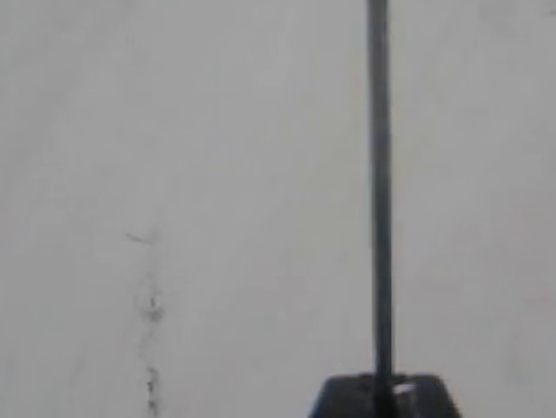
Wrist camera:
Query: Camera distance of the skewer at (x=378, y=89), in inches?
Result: It's 9.4in away.
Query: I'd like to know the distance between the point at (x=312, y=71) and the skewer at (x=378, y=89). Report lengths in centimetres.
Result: About 1.9cm.
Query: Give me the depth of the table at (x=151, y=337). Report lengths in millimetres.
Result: 271mm from the camera.
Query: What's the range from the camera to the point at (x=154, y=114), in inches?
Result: That's 10.2in.
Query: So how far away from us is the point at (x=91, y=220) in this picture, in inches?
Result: It's about 10.7in away.
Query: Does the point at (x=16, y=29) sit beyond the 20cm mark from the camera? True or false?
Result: True.
